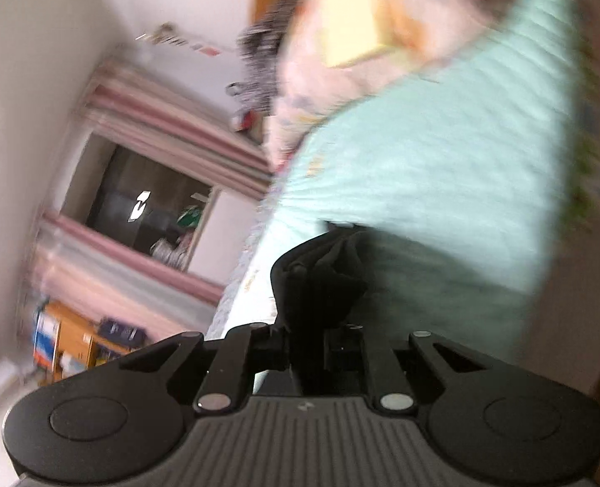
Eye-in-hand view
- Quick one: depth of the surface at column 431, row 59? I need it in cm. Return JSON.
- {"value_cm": 25.4}
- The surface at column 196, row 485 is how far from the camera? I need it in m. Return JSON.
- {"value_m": 0.034}
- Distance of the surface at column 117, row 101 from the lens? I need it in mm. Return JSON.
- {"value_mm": 2238}
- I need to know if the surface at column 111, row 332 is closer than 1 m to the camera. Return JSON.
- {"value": false}
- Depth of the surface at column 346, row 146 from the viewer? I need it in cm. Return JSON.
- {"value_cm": 47.0}
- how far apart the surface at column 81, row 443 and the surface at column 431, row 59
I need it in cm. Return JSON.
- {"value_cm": 35.7}
